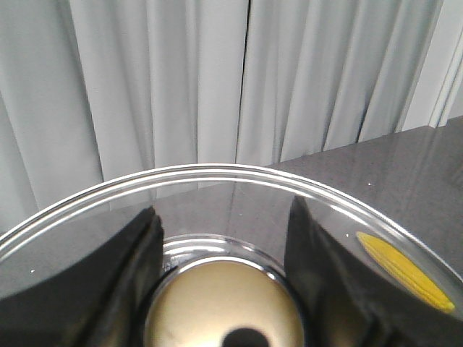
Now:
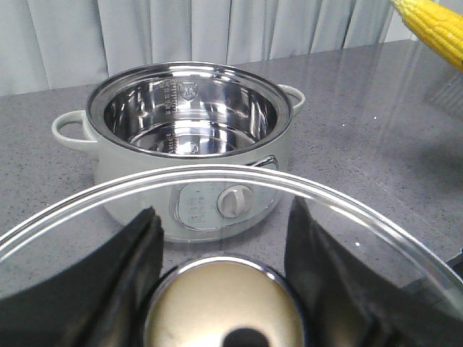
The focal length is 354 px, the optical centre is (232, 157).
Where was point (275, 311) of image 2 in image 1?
moved
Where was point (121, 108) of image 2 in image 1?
hidden
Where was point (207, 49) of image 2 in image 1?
[214, 160]
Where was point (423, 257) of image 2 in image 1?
moved
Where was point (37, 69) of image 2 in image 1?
[27, 203]
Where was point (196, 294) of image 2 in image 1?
moved
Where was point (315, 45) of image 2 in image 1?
[329, 143]
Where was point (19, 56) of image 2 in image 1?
[7, 193]
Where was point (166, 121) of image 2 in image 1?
hidden
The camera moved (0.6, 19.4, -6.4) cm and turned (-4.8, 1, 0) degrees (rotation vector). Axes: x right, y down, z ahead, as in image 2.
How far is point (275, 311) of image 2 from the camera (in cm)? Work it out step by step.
In image 1: it moved, so can't triangulate
Depth by eye ≈ 9.2 cm
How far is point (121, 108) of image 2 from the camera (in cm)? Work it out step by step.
In image 1: hidden, so can't triangulate
Depth by eye ≈ 45.3 cm
